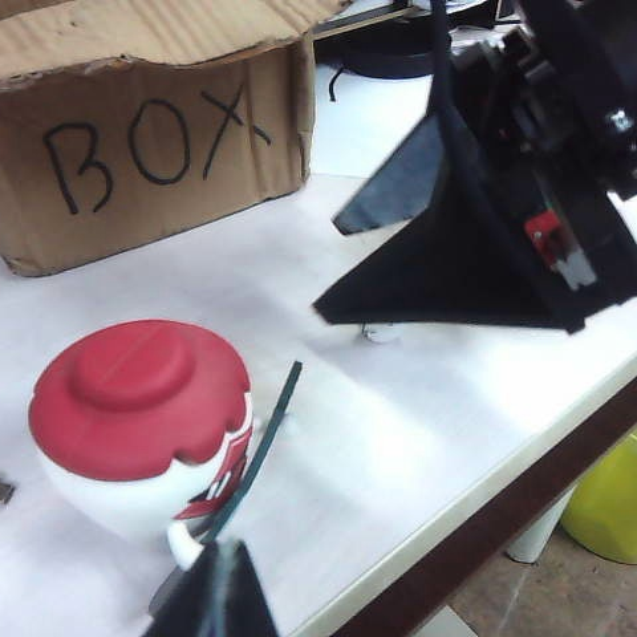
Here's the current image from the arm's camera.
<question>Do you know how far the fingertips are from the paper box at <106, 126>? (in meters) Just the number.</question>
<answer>0.260</answer>
